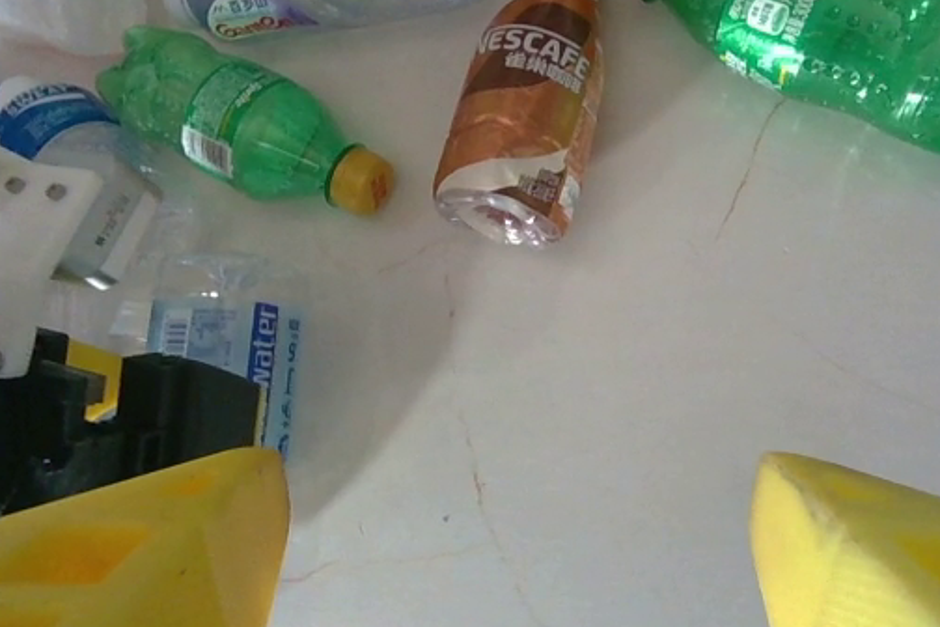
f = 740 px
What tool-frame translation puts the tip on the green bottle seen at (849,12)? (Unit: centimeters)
11.2 centimetres to the right, 2.6 centimetres up and 18.5 centimetres forward from the fingertips.
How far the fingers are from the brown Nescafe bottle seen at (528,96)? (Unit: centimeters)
About 20.7 centimetres from the brown Nescafe bottle seen at (528,96).
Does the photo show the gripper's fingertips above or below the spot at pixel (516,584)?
In the photo, the gripper's fingertips are above the spot at pixel (516,584).
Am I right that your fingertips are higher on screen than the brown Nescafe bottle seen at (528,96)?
No.
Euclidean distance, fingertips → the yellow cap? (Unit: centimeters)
Something like 25.5 centimetres.
